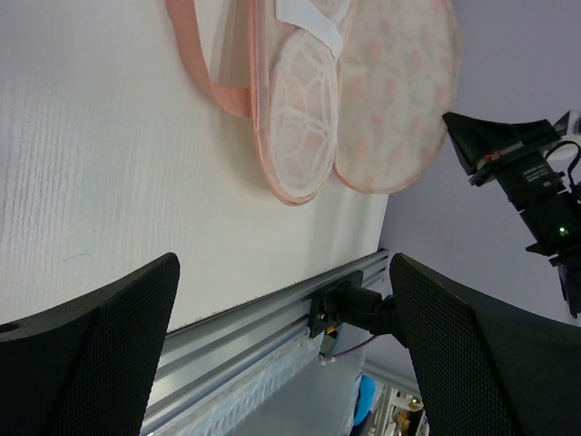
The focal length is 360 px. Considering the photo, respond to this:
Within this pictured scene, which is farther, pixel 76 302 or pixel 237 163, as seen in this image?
pixel 237 163

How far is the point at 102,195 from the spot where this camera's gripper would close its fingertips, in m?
0.12

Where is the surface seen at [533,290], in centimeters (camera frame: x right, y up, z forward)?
(48.7, -14.1, 71.0)

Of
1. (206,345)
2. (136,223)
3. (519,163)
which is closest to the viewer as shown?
(136,223)

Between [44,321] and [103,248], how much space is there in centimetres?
13.3

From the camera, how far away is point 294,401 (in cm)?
51.7

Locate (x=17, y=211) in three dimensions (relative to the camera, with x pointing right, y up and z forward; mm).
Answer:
(-125, 4, 161)

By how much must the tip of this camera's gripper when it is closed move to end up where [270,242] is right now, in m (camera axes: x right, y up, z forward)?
(-0.017, -0.005, 0.212)

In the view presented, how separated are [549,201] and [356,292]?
0.28m

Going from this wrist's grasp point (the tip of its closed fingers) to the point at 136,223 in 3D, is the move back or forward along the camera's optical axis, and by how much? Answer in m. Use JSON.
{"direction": "forward", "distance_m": 0.069}

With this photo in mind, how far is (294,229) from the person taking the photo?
40.0cm

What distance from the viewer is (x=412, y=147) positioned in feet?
1.56

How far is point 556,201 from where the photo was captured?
0.40 m

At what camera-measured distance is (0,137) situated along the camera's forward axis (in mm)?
150

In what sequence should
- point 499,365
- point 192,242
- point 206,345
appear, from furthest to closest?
point 206,345
point 192,242
point 499,365

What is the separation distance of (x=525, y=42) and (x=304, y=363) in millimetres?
736

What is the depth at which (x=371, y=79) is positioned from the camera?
456 millimetres

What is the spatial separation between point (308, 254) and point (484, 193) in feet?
1.64

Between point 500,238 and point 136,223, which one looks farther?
point 500,238

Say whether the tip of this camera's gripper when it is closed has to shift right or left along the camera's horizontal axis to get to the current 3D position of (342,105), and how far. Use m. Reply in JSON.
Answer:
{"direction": "right", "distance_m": 0.065}

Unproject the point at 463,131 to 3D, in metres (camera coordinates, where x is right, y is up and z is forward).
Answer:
(0.222, 0.114, 0.456)

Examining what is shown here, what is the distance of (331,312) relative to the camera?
52.8 cm

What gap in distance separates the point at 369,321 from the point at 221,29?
0.43 meters

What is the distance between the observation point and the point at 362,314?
529mm

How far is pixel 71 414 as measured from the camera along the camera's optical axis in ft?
0.25

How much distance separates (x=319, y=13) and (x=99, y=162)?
0.24 m

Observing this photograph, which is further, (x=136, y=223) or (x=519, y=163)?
(x=519, y=163)
